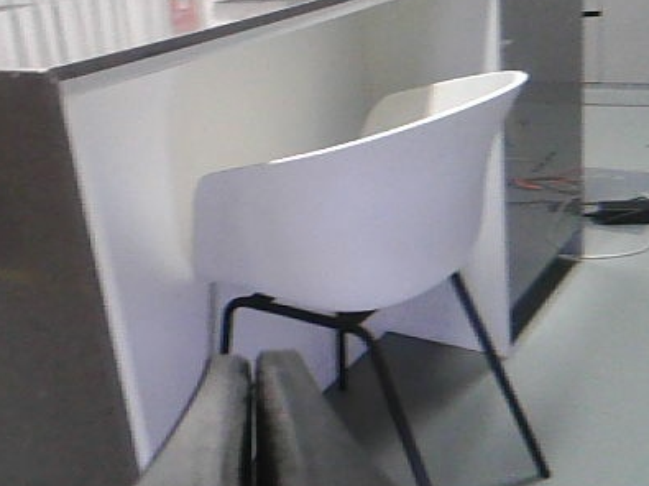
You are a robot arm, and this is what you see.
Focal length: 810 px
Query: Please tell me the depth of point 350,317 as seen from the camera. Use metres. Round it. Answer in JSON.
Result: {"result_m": 1.3}
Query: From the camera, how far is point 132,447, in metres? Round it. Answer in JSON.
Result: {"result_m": 0.9}
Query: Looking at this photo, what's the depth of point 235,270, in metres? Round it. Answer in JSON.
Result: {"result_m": 1.3}
